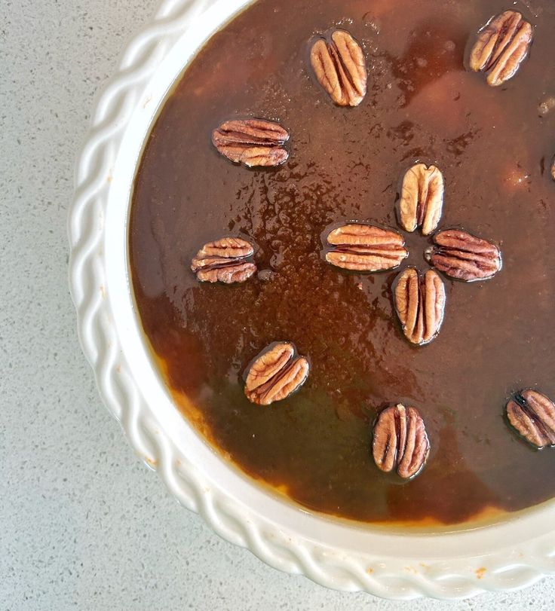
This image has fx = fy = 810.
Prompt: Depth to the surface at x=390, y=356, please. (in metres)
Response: Approximately 0.335 m.

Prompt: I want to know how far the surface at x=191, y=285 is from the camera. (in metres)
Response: Approximately 0.337 m.

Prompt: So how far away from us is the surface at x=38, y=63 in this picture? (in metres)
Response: Approximately 0.359 m.

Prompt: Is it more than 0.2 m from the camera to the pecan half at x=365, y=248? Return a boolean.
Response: True

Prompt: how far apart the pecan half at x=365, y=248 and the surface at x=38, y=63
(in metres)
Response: Approximately 0.168 m.

